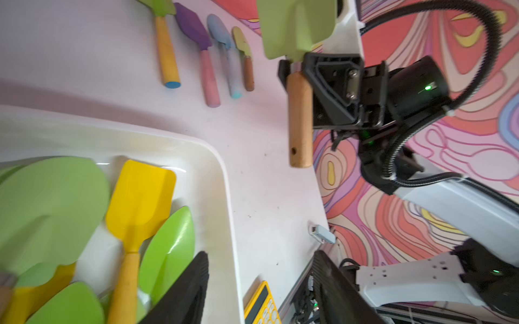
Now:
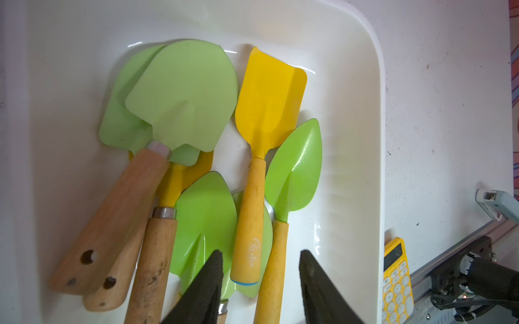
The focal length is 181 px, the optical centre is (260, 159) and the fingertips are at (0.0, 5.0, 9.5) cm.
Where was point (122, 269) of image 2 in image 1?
out of view
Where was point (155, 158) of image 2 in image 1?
out of view
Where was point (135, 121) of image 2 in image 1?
out of view
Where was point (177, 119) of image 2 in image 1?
[31, 237]
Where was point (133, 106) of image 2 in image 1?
out of view
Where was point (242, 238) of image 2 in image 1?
out of view
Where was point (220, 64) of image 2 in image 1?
[89, 175]
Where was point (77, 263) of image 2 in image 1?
out of view
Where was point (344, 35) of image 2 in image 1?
[199, 152]
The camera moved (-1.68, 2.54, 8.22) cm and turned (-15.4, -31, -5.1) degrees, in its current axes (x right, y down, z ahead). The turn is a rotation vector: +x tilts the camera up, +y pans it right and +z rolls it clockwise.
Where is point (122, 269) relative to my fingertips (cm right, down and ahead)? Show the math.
In image 1: out of view, so can't triangulate
Depth ≈ 12.0 cm
Right of the camera ≈ -9.2 cm
Down from the camera ≈ 6.9 cm
From the fingertips = (right, down, depth) - fingertips = (-9.2, 6.9, 12.0) - (0.0, 5.0, 9.5) = (-9.2, 1.9, 2.5) cm
Between the fingers? no
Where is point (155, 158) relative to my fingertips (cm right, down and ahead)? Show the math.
In image 1: out of view, so can't triangulate
Depth ≈ 12.4 cm
Right of the camera = (x - centre x) * depth / focal length = (155 - 260) * 12.4 / 181 = -7.2 cm
Down from the camera = (y - centre y) * depth / focal length = (158 - 159) * 12.4 / 181 = -0.1 cm
From the fingertips = (right, down, depth) - fingertips = (-7.2, -0.1, 12.4) - (0.0, 5.0, 9.5) = (-7.2, -5.1, 2.9) cm
Between the fingers? no
